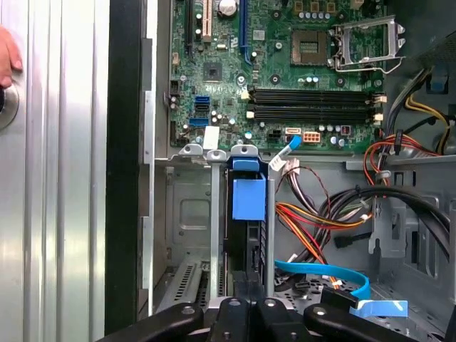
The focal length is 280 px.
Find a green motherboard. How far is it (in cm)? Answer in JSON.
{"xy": [261, 53], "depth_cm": 32.0}
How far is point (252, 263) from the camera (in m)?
0.18
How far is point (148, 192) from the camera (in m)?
0.17
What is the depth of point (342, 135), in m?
0.32
